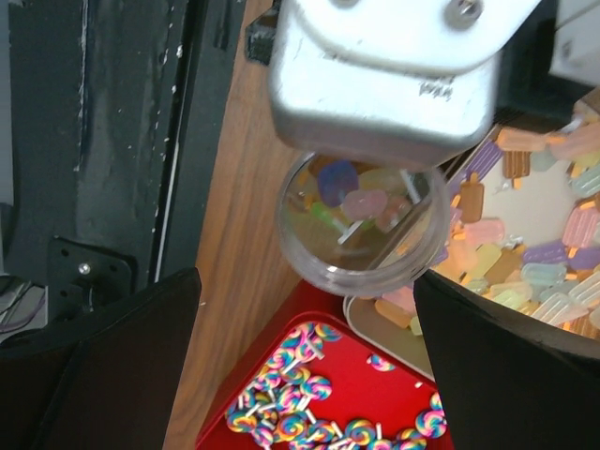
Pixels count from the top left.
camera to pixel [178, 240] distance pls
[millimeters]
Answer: 306 millimeters
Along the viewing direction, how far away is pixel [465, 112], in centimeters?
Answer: 6.3 centimeters
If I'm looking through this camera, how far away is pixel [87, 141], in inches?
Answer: 10.2 inches
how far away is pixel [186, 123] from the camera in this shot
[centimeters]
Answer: 26.5 centimeters
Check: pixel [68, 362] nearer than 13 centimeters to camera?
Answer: Yes
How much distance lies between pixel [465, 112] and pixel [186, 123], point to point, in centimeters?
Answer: 24.0 centimeters
